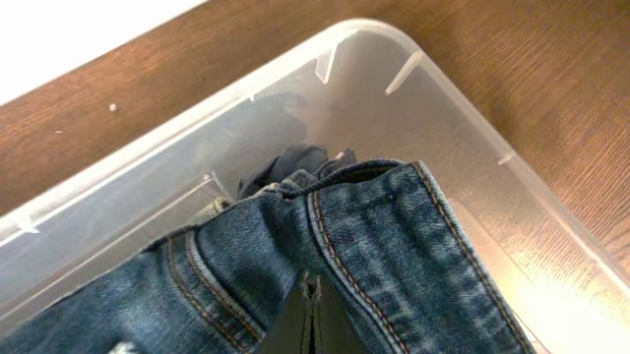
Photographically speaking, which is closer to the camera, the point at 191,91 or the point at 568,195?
the point at 191,91

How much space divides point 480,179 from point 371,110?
0.113 meters

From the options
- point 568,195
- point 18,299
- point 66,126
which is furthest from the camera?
point 568,195

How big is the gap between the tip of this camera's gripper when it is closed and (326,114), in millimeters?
200

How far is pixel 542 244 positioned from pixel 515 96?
14.3 cm

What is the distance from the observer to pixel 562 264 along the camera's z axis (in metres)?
0.269

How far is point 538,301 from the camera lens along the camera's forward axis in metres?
0.256

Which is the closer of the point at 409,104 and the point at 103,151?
the point at 103,151

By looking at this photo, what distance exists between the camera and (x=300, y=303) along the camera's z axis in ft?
0.243

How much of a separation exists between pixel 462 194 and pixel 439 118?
0.072 metres

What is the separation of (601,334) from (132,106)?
417 mm

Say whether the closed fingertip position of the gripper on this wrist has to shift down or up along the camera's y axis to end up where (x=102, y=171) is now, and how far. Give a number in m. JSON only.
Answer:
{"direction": "up", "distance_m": 0.038}

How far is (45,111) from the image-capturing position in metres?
0.237

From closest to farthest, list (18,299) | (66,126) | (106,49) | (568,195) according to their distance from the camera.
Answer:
(18,299) → (66,126) → (106,49) → (568,195)

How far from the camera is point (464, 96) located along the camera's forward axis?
0.992 ft

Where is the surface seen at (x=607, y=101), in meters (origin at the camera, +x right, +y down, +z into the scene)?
(0.305, -0.080, 0.331)

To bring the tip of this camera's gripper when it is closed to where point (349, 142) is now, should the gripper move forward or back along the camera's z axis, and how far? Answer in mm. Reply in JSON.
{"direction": "forward", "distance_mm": 175}

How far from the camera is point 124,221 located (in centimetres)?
22.5

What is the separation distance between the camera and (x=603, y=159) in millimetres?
308

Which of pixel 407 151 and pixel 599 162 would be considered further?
pixel 599 162

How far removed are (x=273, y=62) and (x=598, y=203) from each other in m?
0.323

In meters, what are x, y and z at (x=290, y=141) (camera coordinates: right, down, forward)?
(-0.021, -0.030, 0.263)

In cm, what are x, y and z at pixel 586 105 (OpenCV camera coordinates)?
(27.7, -7.4, 32.4)

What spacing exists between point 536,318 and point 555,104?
0.680ft

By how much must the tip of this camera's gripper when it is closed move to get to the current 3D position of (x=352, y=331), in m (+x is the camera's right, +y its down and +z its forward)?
(0.008, -0.004, -0.033)

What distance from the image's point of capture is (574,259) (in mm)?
272

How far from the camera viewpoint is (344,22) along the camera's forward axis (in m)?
0.302
